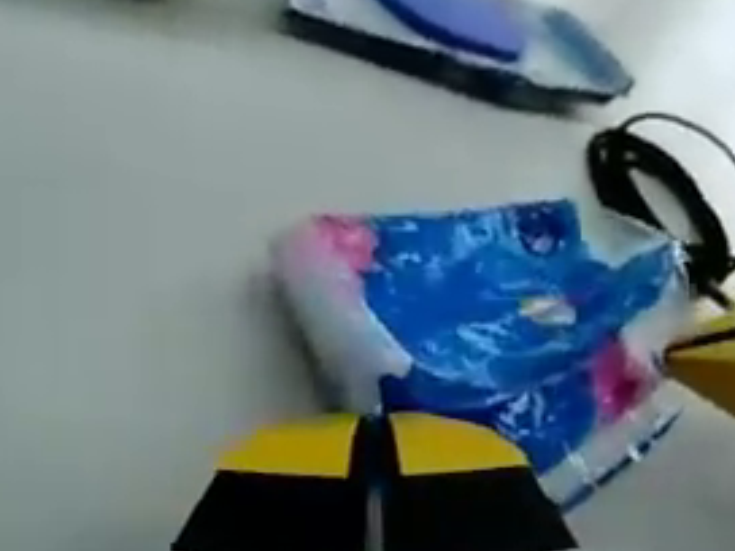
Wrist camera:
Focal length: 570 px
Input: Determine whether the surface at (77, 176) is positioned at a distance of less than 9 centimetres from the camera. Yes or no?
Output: no
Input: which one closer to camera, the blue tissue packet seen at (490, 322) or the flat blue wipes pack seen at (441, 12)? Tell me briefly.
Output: The blue tissue packet, I think.
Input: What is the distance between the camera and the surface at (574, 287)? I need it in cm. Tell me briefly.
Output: Its depth is about 19.1 centimetres.
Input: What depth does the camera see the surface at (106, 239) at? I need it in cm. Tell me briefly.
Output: About 15.6 centimetres from the camera.
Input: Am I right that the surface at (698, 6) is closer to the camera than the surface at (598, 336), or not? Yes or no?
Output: no
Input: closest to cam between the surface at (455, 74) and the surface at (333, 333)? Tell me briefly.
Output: The surface at (333, 333), I think.
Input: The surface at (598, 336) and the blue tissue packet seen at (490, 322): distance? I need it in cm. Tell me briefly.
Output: They're about 3.7 centimetres apart.
